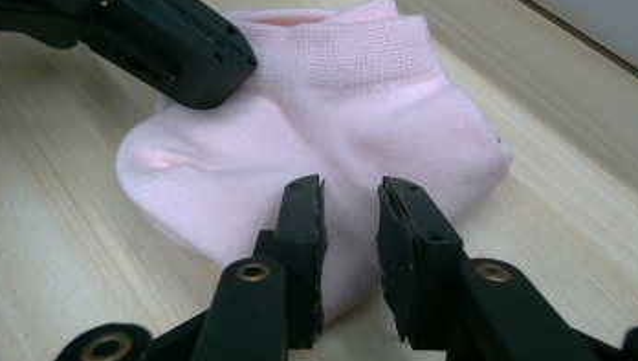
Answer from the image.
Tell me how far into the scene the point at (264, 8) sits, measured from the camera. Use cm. 15.9 cm.
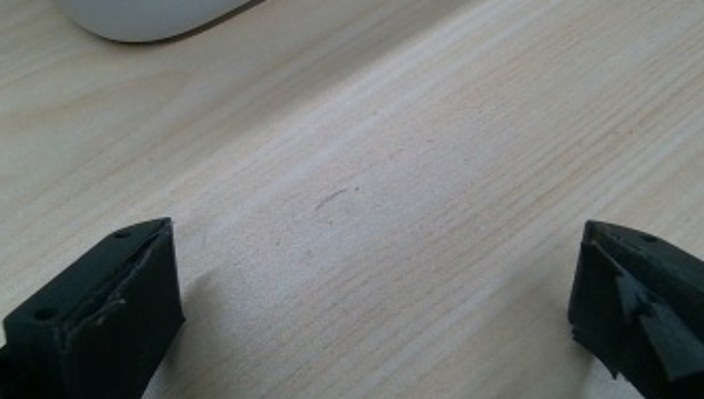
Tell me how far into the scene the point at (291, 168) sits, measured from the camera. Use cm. 11.8 cm.
